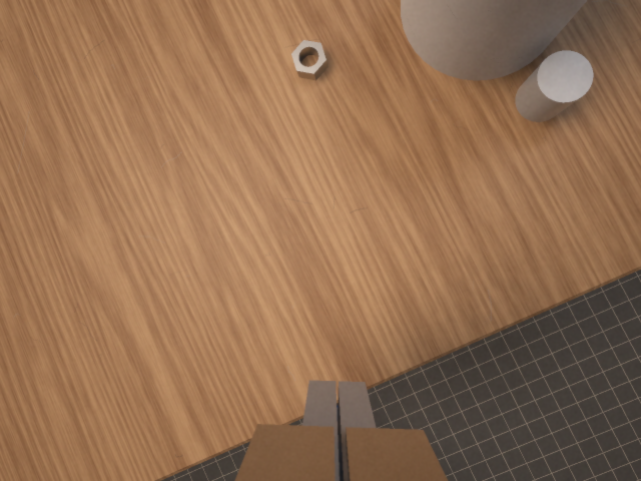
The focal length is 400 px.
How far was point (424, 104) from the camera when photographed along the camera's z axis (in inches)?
7.99

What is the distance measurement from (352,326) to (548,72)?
14.6 centimetres

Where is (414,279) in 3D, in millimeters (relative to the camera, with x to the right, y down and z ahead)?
(48, 20, 202)

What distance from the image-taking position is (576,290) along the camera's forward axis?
0.630 feet

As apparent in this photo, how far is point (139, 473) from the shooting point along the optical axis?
218 mm

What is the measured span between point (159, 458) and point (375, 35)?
25.4 centimetres

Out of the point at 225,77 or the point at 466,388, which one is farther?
the point at 466,388

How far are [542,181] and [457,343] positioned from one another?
0.295 feet

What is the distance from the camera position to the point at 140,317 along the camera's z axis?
220mm

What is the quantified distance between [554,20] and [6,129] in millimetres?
287

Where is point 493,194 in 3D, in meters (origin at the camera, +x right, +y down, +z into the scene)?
(0.086, -0.023, 0.198)

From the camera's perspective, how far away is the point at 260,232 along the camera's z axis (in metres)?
0.212

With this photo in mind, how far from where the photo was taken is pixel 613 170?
0.191 meters

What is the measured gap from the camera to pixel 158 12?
0.730ft

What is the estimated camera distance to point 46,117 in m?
0.230

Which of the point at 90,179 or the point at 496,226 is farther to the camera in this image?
the point at 90,179

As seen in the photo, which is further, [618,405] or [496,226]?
[618,405]
